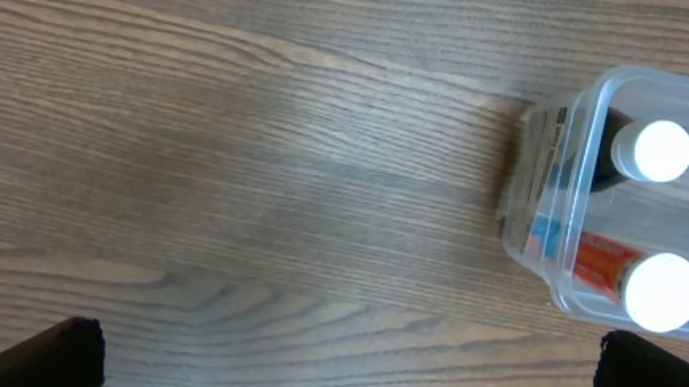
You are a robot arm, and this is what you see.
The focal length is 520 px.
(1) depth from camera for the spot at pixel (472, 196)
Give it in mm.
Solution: roughly 352 millimeters
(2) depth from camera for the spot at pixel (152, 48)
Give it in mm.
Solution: roughly 317 millimeters
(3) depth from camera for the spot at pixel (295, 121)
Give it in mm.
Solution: roughly 333 millimeters
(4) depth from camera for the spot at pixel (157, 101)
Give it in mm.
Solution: roughly 321 millimeters
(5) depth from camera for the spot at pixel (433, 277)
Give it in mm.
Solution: roughly 355 millimeters
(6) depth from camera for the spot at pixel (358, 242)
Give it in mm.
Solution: roughly 346 millimeters
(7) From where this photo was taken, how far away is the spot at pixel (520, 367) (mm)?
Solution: roughly 370 millimeters
